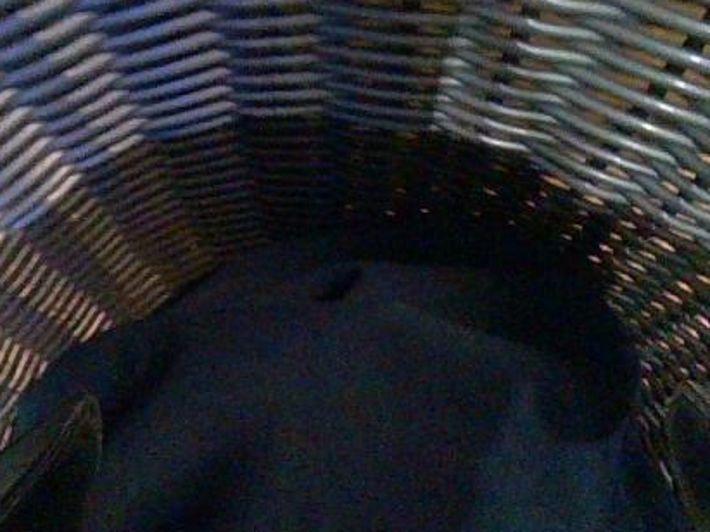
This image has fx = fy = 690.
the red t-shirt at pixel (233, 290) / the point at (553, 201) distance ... No red t-shirt in view
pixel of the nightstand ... Not found
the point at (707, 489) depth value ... 3.8in
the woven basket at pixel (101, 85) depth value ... 7.1in
